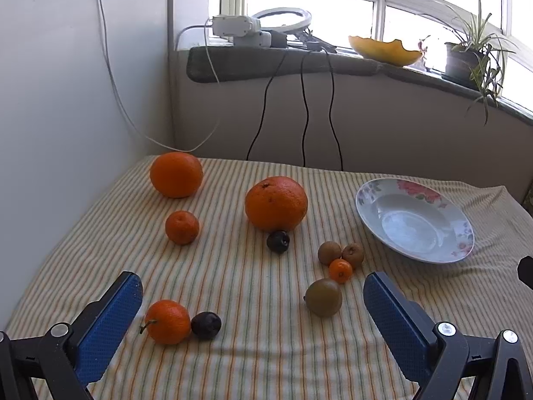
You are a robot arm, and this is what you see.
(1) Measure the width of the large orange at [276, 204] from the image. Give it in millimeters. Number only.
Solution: 71
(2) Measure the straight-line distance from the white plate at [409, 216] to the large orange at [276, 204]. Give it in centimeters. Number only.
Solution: 20.0
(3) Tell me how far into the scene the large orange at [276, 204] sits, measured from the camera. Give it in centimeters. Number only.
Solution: 28.1
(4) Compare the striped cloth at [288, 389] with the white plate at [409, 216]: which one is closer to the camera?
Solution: striped cloth
